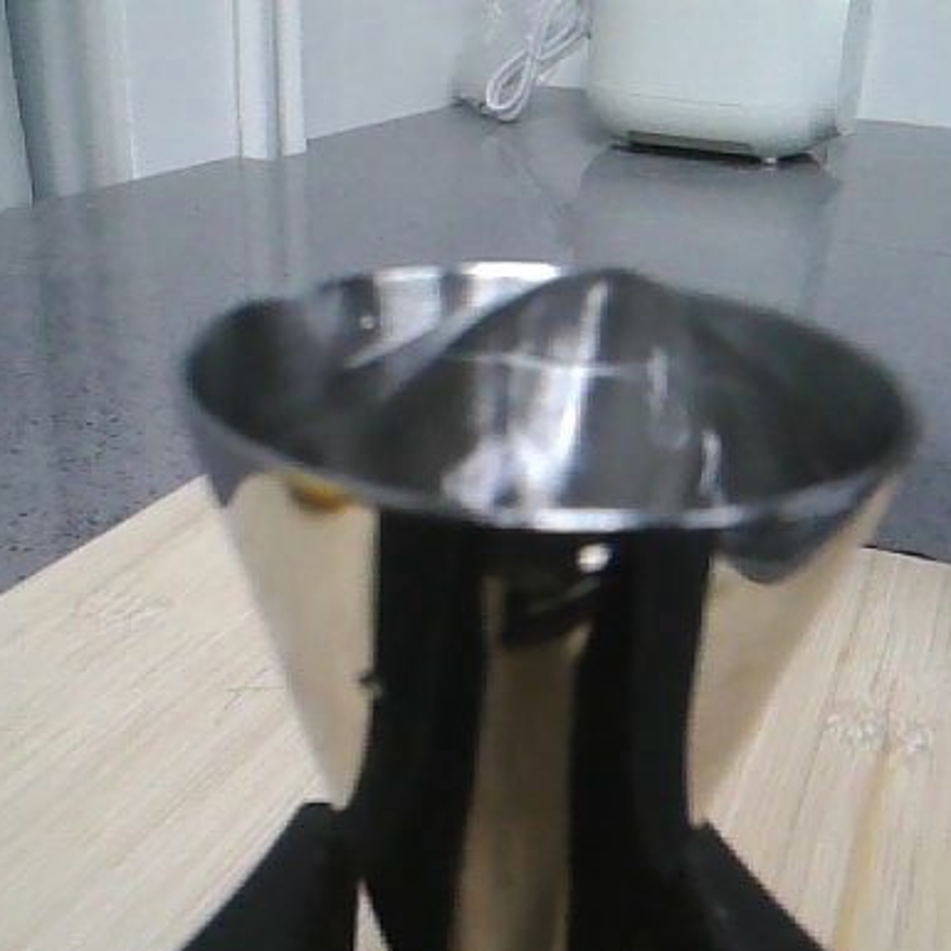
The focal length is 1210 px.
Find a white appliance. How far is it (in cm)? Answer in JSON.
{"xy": [717, 75], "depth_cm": 91.2}
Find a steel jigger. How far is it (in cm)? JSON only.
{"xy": [510, 482], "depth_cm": 10.2}
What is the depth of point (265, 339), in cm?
8.9
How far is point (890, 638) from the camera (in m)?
0.28
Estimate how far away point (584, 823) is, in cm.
8.1
